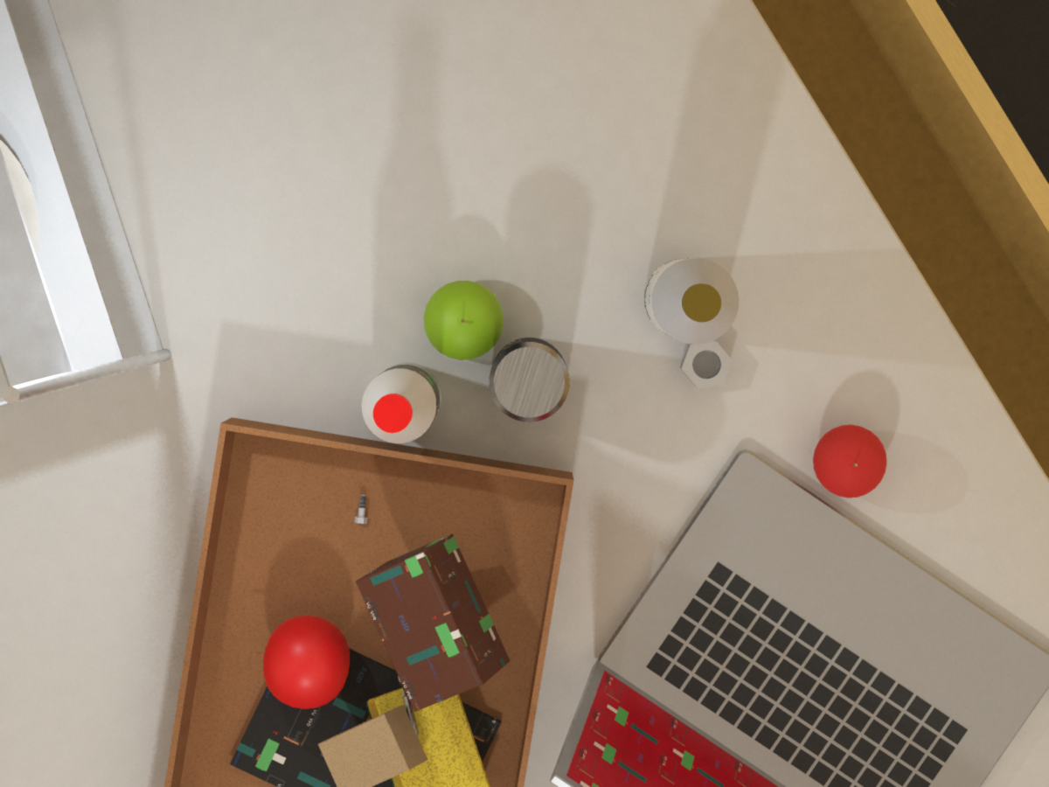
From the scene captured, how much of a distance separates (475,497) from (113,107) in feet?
1.508

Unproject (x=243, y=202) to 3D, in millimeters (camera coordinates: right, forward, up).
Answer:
(-243, 2091, 165)

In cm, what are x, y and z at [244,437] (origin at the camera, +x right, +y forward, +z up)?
(-24.3, 209.9, -3.8)

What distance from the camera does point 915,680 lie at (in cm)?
210.1

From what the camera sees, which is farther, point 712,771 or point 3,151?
point 712,771

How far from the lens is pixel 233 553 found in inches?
82.85

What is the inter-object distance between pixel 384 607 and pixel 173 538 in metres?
0.229

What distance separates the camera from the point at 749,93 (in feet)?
6.842

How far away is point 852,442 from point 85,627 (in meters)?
0.685

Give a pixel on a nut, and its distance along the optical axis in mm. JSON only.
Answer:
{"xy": [716, 377], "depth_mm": 2078}

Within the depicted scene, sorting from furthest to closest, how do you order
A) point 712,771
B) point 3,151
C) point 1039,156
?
point 1039,156 → point 712,771 → point 3,151

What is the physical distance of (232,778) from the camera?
83.28 inches

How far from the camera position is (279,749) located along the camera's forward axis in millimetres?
2104

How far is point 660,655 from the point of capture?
209.9cm

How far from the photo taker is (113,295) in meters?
2.089

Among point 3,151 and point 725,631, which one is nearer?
point 3,151

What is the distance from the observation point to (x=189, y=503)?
210.5cm

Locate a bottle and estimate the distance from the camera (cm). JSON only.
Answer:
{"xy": [691, 300], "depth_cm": 187.3}

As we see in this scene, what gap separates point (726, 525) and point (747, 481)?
43 millimetres
